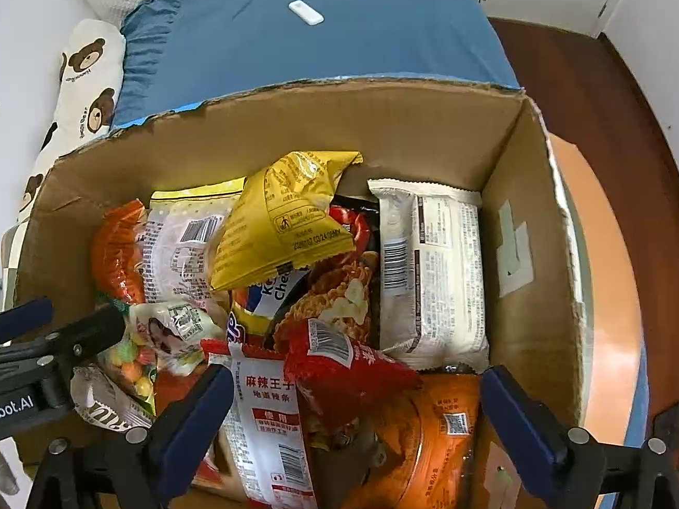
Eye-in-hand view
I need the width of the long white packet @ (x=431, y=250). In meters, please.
Just about 0.057 meters.

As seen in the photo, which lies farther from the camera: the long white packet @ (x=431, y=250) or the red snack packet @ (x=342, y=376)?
The long white packet is further away.

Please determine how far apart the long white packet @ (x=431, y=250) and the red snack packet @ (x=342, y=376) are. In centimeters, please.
7.9 centimeters

